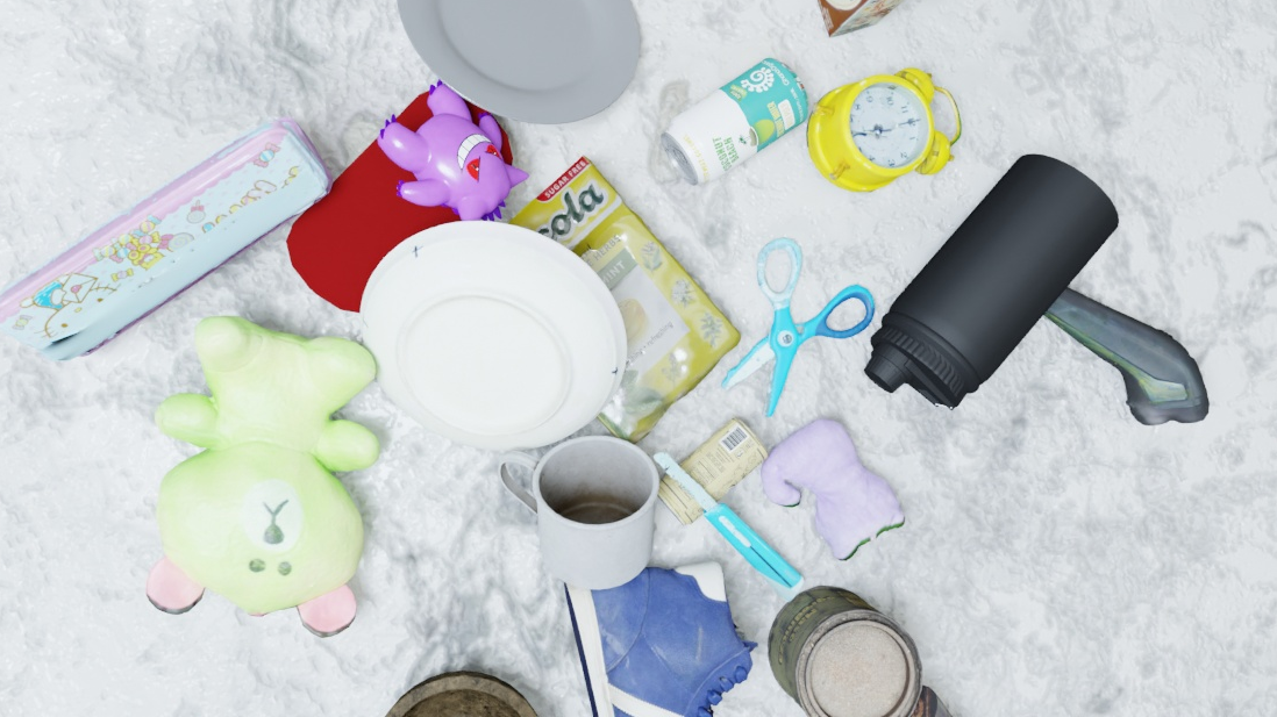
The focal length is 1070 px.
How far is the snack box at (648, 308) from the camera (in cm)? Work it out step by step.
Edge pixels: (523, 206), (685, 394)
True size parallel to the image plane: about 17.7 cm
Size in pixels = sqrt((685 - 523)^2 + (394 - 206)^2) = 248 px
Depth = focal length * true size / size in pixels = 1070 * 17.7 / 248 = 76.4 cm
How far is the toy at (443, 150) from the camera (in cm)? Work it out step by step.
Edge pixels: (379, 133), (502, 215)
True size parallel to the image plane: about 9.8 cm
Size in pixels = sqrt((502 - 379)^2 + (215 - 133)^2) = 148 px
Depth = focal length * true size / size in pixels = 1070 * 9.8 / 148 = 70.9 cm
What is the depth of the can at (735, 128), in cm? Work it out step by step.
Edge pixels: (673, 164), (799, 80)
True size parallel to the image plane: about 11.0 cm
Size in pixels = sqrt((799 - 673)^2 + (164 - 80)^2) = 151 px
Depth = focal length * true size / size in pixels = 1070 * 11.0 / 151 = 77.9 cm
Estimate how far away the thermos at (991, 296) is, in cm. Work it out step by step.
Edge pixels: (1079, 170), (888, 392)
True size parallel to the image plane: about 21.2 cm
Size in pixels = sqrt((1079 - 888)^2 + (392 - 170)^2) = 293 px
Depth = focal length * true size / size in pixels = 1070 * 21.2 / 293 = 77.4 cm
